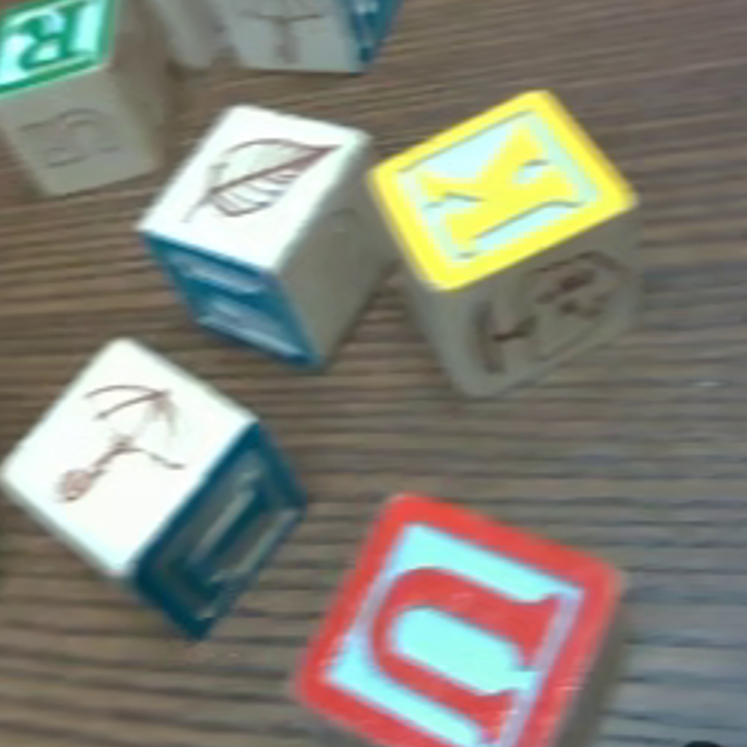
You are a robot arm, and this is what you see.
Question: If you cut the photo vertically between the red block seen at (456, 667) and the blue block seen at (236, 522), would the blue block seen at (236, 522) be on the left-hand piece?
1: yes 2: no
Answer: 1: yes

Question: With a barrier placed midway between the cube seen at (149, 471) and the red block seen at (456, 667), which side of it in the image, right or left, would the arm reach to grab the red block seen at (456, 667)?
1: left 2: right
Answer: 2: right

Question: With scissors working up from the picture's bottom, which of the blue block seen at (236, 522) or the red block seen at (456, 667) do they reach first?
1: the red block 2: the blue block
Answer: 1: the red block

Question: Ranked by vertical place in the image, with rank 1 nearest the top edge, which of the red block seen at (456, 667) or the cube seen at (149, 471) has the higher-numbered rank?
1: the red block 2: the cube
Answer: 1: the red block

